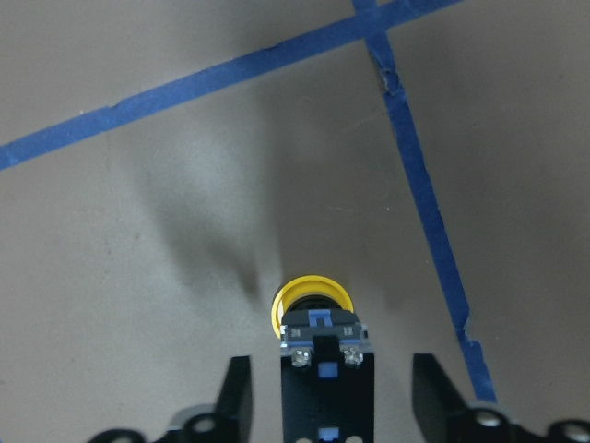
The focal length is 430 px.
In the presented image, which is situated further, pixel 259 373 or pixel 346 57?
pixel 259 373

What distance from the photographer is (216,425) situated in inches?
4.30

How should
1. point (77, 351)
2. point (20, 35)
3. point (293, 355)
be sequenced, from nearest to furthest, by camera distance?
point (293, 355) → point (20, 35) → point (77, 351)

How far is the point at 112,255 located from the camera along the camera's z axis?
0.662ft

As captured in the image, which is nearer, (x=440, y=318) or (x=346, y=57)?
(x=346, y=57)

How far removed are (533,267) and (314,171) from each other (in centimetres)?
11.8

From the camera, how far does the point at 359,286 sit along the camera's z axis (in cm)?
20.9

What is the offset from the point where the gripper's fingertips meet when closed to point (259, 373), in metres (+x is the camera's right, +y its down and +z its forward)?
(-0.032, 0.018, 0.054)

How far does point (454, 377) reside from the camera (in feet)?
0.717

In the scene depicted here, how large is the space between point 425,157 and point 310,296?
0.084 metres

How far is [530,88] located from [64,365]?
0.259m

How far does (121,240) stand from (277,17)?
0.406ft

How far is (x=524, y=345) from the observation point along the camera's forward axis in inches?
8.57

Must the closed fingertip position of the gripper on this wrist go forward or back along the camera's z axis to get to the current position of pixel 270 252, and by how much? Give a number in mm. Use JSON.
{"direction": "forward", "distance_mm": 44}

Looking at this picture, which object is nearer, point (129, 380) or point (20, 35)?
point (20, 35)

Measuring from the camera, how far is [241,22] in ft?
0.616

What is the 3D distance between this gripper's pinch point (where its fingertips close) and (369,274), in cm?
6.2

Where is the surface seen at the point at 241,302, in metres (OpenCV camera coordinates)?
(-0.028, 0.038, 0.208)

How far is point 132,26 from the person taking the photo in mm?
186

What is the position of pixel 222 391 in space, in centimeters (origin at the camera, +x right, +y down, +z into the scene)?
(-2.3, 5.1, 12.9)

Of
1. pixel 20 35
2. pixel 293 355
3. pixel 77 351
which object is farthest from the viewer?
pixel 77 351

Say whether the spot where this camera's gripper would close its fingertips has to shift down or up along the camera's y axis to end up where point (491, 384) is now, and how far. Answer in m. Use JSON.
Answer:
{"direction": "down", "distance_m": 0.026}

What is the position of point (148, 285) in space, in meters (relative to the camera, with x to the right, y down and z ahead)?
(-0.071, 0.030, 0.205)

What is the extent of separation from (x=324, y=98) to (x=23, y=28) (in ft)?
0.441

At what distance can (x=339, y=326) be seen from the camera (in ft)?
0.490

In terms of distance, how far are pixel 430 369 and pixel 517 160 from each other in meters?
0.117

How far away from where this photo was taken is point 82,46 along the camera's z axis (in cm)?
18.7
